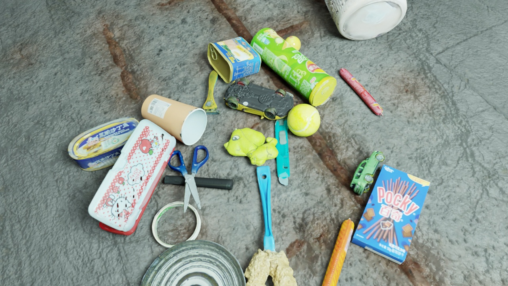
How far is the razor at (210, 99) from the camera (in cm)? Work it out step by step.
Opposite edges: (212, 70), (213, 114)
Real size across the line of sight ≈ 9.6 cm
Apparent size = sqrt((213 - 212)^2 + (114 - 70)^2) = 44 px
Focal length ≈ 360 px
Distance = focal length * real size / apparent size = 360 * 9.6 / 44 = 78.5 cm
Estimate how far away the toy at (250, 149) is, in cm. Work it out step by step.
Opposite edges: (230, 137), (277, 156)
Real size across the line of sight ≈ 9.9 cm
Apparent size = sqrt((277 - 230)^2 + (156 - 137)^2) = 51 px
Distance = focal length * real size / apparent size = 360 * 9.9 / 51 = 69.9 cm
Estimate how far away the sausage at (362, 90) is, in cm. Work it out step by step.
Opposite edges: (340, 68), (382, 115)
Real size across the line of sight ≈ 13.4 cm
Apparent size = sqrt((382 - 340)^2 + (115 - 68)^2) = 63 px
Distance = focal length * real size / apparent size = 360 * 13.4 / 63 = 76.6 cm
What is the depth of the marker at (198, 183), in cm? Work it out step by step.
Opposite edges: (163, 178), (233, 184)
Real size across the line of sight ≈ 13.3 cm
Apparent size = sqrt((233 - 163)^2 + (184 - 178)^2) = 70 px
Distance = focal length * real size / apparent size = 360 * 13.3 / 70 = 68.4 cm
